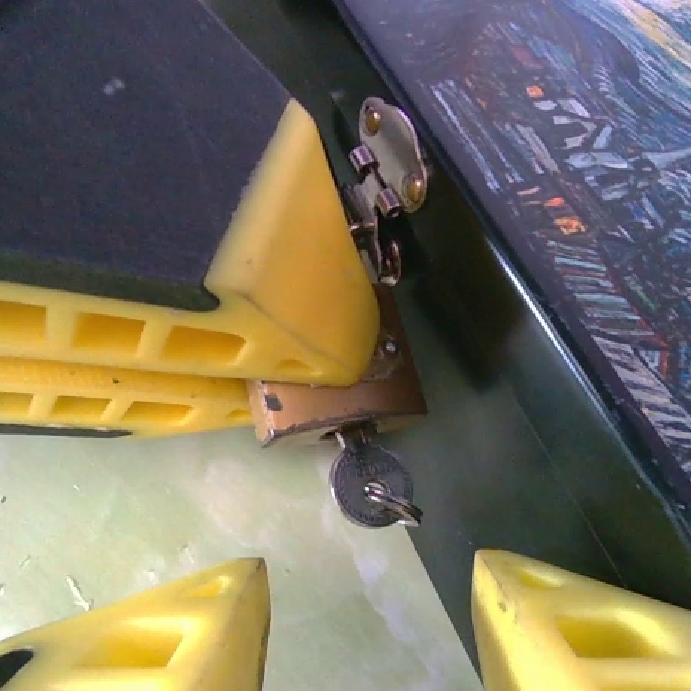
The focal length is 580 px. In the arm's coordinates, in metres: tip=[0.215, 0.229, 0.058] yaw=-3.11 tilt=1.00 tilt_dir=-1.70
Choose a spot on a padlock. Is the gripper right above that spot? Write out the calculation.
Padlock: at (334, 404)
Going straight down, the gripper lands at: (321, 620)
Gap right in the image ≈ -0.008 m (as if seen from straight overhead; perspective puts the point's pixel right of the landing spot)
Gap up in the image ≈ 0.025 m
Image right, in the arm's axes = (cos(yaw), sin(yaw)) = (cos(-3.11), sin(-3.11)) = (-1.000, -0.032)
Image up, in the arm's axes = (-sin(yaw), cos(yaw)) = (0.032, -1.000)
Move = gap right × image right + gap up × image up = -0.008 × (-1.000, -0.032) + 0.025 × (0.032, -1.000) = (0.009, -0.025) m
Target = tip + move = (0.215, 0.229) + (0.009, -0.025) = (0.224, 0.204) m
Distance to move = √(0.009² + (-0.025)²) = 0.027 m
Lined up (within 0.02 m)? 0.027 ≥ 0.02, so no
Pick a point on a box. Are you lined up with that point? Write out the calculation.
Box: at (654, 221)
Going straight down, the gripper lands at: (321, 620)
Gap right in the image ≈ 0.043 m
Gap up in the image ≈ 0.054 m
Image right, in the arm's axes = (cos(yaw), sin(yaw)) = (cos(-3.11), sin(-3.11)) = (-1.000, -0.032)
Image up, in the arm's axes = (-sin(yaw), cos(yaw)) = (0.032, -1.000)
Move = gap right × image right + gap up × image up = 0.043 × (-1.000, -0.032) + 0.054 × (0.032, -1.000) = (-0.041, -0.055) m
Target = tip + move = (0.215, 0.229) + (-0.041, -0.055) = (0.174, 0.174) m
Distance to move = √((-0.041)² + (-0.055)²) = 0.069 m
Lined up (within 0.02 m)? 0.069 ≥ 0.02, so no
